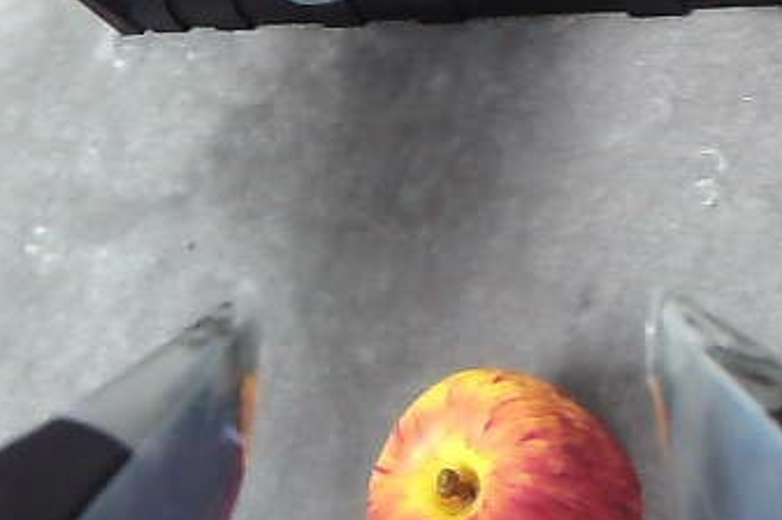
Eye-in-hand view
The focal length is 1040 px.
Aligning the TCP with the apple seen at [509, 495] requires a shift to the right.
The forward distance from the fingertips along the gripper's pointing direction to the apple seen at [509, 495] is 9.6 cm.
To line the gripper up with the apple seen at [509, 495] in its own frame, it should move 1.3 cm right and 11.0 cm down.
